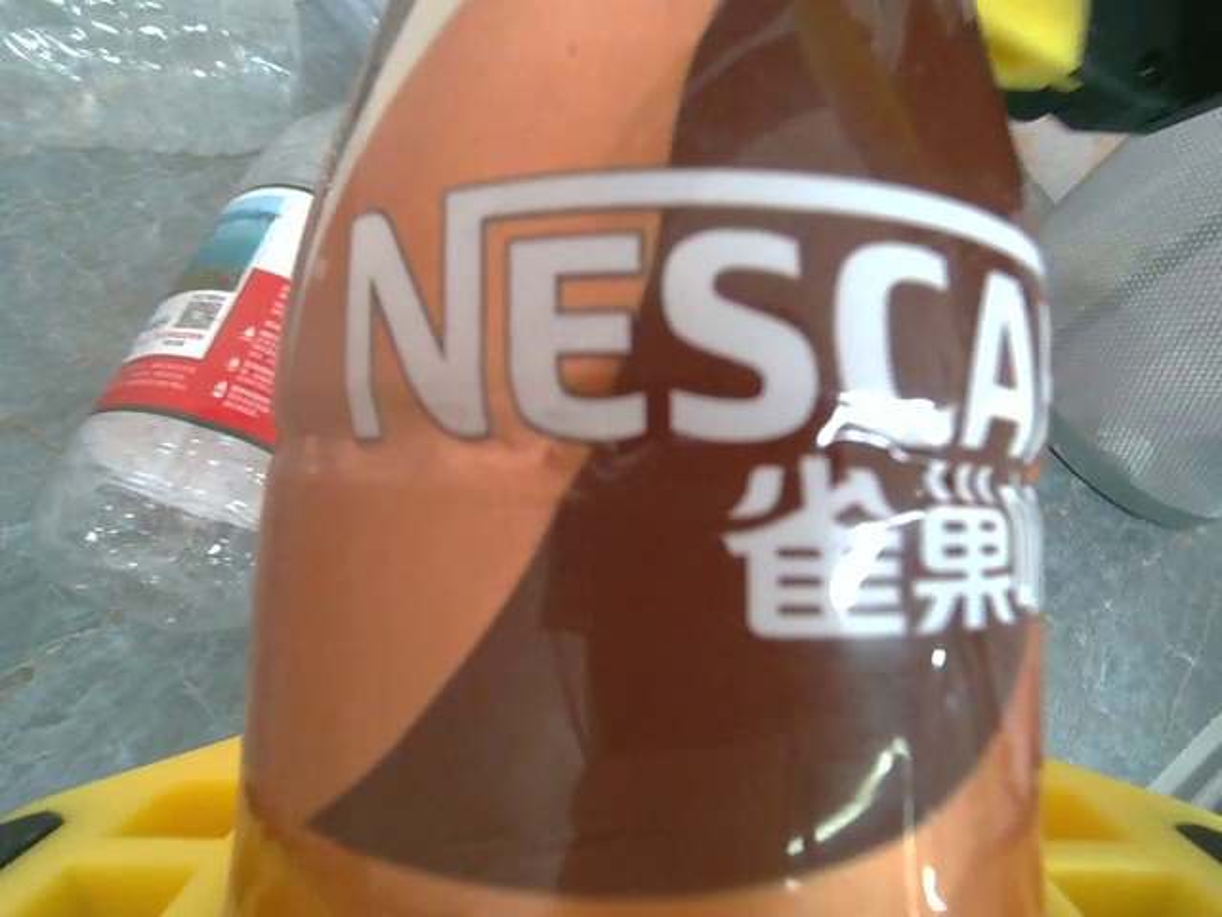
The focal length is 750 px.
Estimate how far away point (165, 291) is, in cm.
26.7
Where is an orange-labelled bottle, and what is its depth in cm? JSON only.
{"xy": [646, 616], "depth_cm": 4.7}
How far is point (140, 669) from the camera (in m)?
0.210
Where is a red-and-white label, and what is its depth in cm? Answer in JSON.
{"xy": [201, 362], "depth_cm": 19.7}
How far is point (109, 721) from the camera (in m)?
0.202
